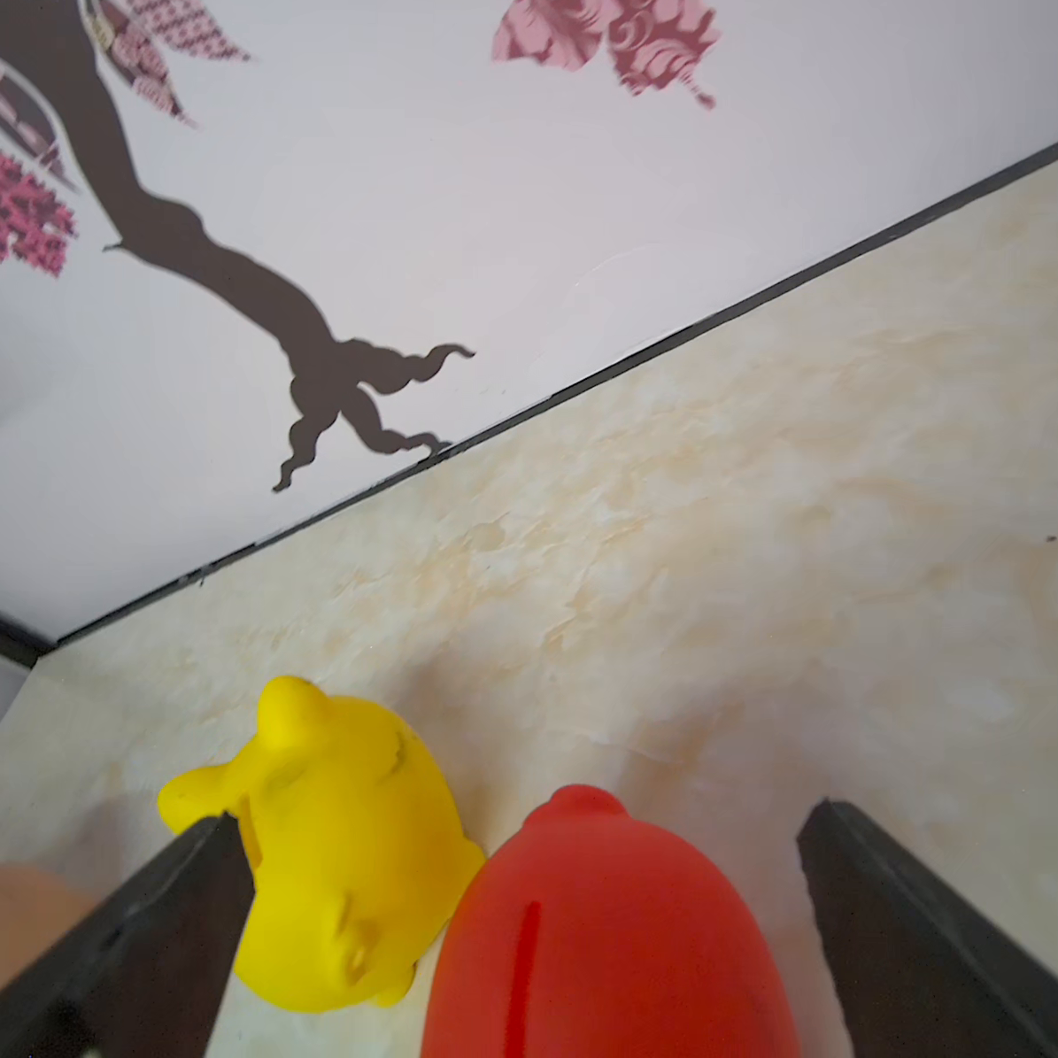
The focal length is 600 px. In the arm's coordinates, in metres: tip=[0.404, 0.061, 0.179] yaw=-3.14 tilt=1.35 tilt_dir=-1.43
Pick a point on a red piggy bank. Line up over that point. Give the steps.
Red piggy bank: at (607, 925)
Going straight down, the gripper lands at: (702, 971)
Offset right in the image: about -0.018 m
Offset up in the image: about 0.008 m
Image right, in the arm's axes = (cos(yaw), sin(yaw)) = (cos(-3.14), sin(-3.14)) = (-1.000, -0.002)
Image up, in the arm's axes = (-sin(yaw), cos(yaw)) = (0.002, -1.000)
Move = offset right * image right + offset up * image up = -0.018 * (-1.000, -0.002) + 0.008 * (0.002, -1.000) = (0.018, -0.008) m
Target = tip + move = (0.404, 0.061) + (0.018, -0.008) = (0.422, 0.053) m
Distance to move = sqrt(0.018^2 + (-0.008)^2) = 0.01970 m
Already lined up (within 0.02 m)? 0.01970 < 0.02, so yes
